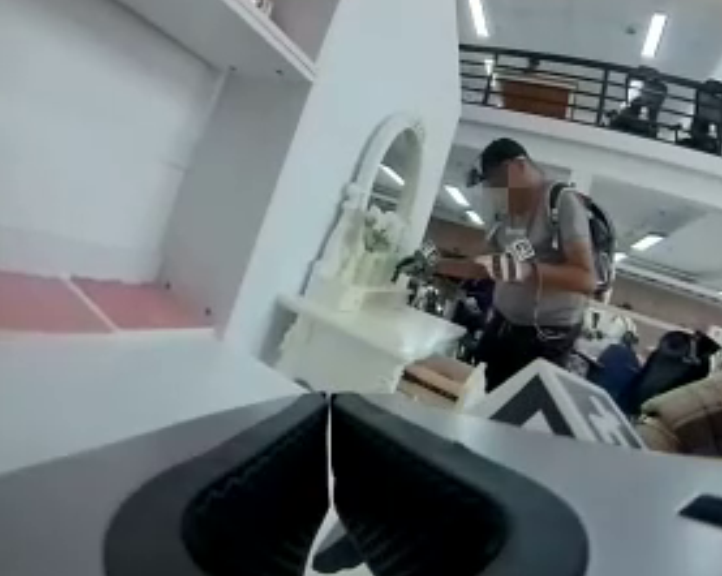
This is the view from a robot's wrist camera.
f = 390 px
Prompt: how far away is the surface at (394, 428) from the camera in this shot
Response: About 0.10 m

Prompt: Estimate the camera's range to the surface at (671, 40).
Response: About 3.59 m

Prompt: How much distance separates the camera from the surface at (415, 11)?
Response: About 1.34 m

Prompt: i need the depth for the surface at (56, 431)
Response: About 0.30 m

